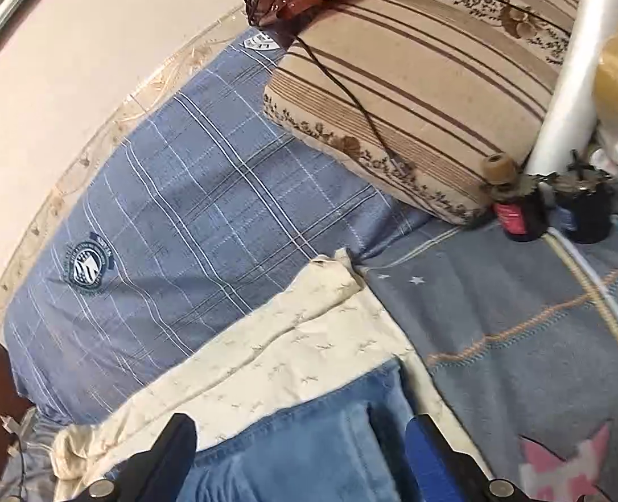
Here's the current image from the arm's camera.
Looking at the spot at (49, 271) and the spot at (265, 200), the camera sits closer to the spot at (265, 200).
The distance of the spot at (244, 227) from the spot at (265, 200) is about 58 millimeters.
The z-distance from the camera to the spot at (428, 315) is 319 millimeters.
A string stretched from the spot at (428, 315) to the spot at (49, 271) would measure 819 millimeters.
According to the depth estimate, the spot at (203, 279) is 605 millimeters from the camera.
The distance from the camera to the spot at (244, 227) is 588 millimeters.
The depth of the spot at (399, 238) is 539 millimeters.
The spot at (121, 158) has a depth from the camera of 646 millimeters.
